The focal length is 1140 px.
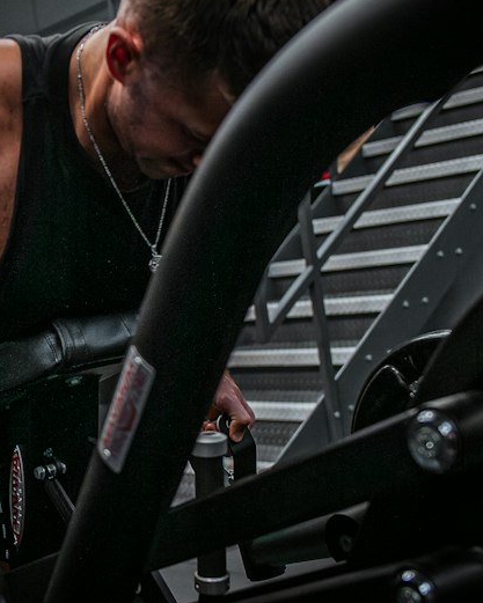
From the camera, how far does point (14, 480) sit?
5.06 feet

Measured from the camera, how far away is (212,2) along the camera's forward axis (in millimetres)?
1237

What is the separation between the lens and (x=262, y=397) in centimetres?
472

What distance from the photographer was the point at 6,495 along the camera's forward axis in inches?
64.7

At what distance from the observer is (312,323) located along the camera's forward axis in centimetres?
502

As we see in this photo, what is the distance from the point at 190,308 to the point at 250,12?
47cm

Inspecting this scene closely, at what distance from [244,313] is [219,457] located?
0.66 m

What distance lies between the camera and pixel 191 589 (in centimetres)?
339

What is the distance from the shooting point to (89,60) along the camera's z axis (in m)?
1.47

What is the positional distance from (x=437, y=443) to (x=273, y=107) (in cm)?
27

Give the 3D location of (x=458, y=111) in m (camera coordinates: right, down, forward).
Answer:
(1.02, -0.90, 5.70)

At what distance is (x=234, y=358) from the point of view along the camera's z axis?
5098 millimetres

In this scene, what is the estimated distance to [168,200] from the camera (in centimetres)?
163

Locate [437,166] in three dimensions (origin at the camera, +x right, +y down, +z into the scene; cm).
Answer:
(84, -58, 514)

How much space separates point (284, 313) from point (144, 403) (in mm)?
3530

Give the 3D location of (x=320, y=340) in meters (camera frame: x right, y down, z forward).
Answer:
(0.27, 0.14, 4.10)

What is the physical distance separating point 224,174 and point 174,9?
467mm

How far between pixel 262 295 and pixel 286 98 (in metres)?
4.37
